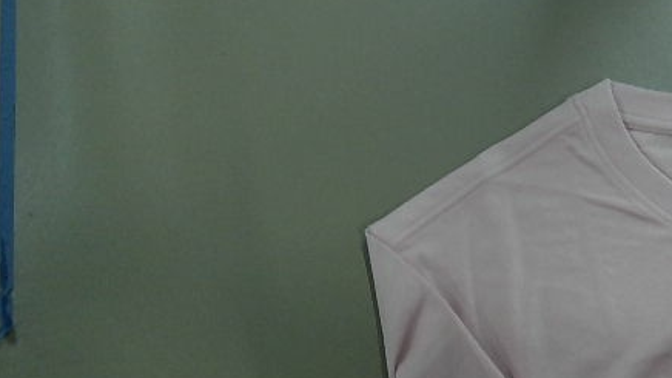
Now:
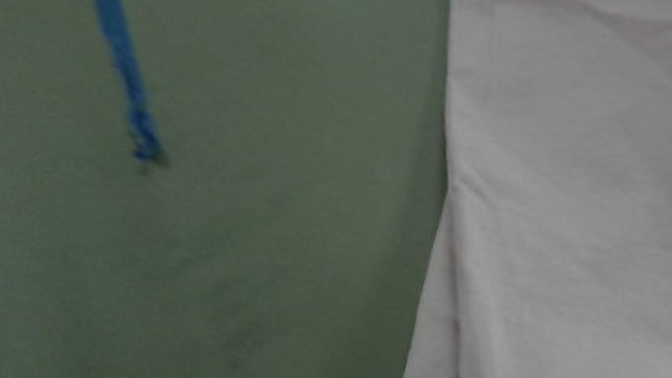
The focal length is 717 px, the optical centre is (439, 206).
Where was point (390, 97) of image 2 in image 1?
[182, 320]
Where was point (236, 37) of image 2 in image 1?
[87, 246]
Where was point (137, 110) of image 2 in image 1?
[5, 289]
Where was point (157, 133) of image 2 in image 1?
[15, 311]
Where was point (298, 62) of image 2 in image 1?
[126, 277]
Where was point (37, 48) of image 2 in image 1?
out of view
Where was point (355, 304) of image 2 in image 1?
out of view
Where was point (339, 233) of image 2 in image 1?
out of view
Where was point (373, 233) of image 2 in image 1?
out of view
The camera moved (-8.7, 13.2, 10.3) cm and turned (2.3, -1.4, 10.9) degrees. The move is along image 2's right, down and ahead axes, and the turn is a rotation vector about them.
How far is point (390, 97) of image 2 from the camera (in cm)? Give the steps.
In image 1: (182, 320)
Lens distortion: small
Corrected for the turn = (182, 320) rotated by (-2.3, 1.4, -10.9) degrees = (228, 394)
Parallax in y = 394 - 97 = 297 px
Pixels from centre = 394 - 206 = 188 px
Depth = (focal length * move down - pixels from centre * move ahead) / parallax = (717 * 13.2 - 188 * 10.3) / 297 = (9464.4 - 1936.4) / 297 = 7528 / 297 = 25.3 cm
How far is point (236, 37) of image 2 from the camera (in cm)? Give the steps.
In image 1: (87, 246)
Lens distortion: small
Corrected for the turn = (87, 246) rotated by (-2.3, 1.4, -10.9) degrees = (123, 338)
Parallax in y = 338 - 37 = 301 px
Pixels from centre = 338 - 206 = 132 px
Depth = (focal length * move down - pixels from centre * move ahead) / parallax = (717 * 13.2 - 132 * 10.3) / 301 = (9464.4 - 1359.6) / 301 = 8104.8 / 301 = 26.9 cm
